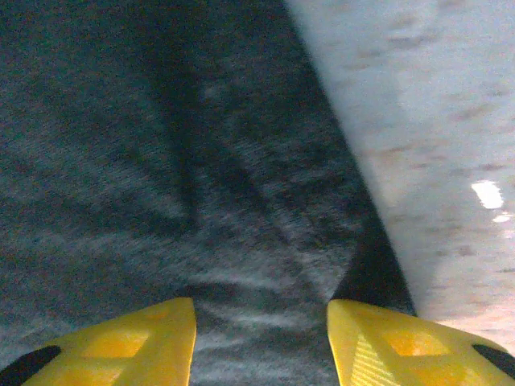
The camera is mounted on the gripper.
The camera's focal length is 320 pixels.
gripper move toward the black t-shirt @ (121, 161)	Left 3.6 cm; up 4.6 cm; forward 0.5 cm.
